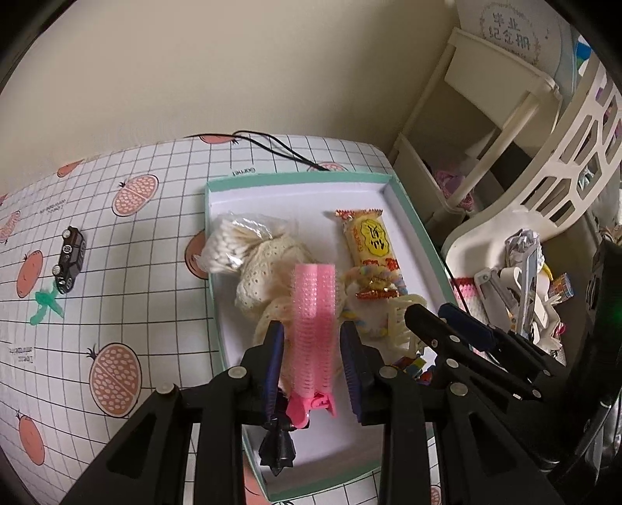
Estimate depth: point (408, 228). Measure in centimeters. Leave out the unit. 27.4
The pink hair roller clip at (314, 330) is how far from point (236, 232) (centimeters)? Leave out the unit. 9.4
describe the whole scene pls A black two-jaw gripper is working over a white tray with a green rim on a table with a fruit-print grid cloth. The tray holds a yellow snack packet, cream knitted or mesh items and other small things, and a small dark toy vehicle sits on the cloth to the left. On the right there's a cluttered off-white plastic rack or basket against a plain wall.
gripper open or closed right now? partly open, around an item
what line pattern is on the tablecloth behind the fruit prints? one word grid
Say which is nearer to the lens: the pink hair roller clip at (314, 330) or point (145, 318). pink hair roller clip at (314, 330)
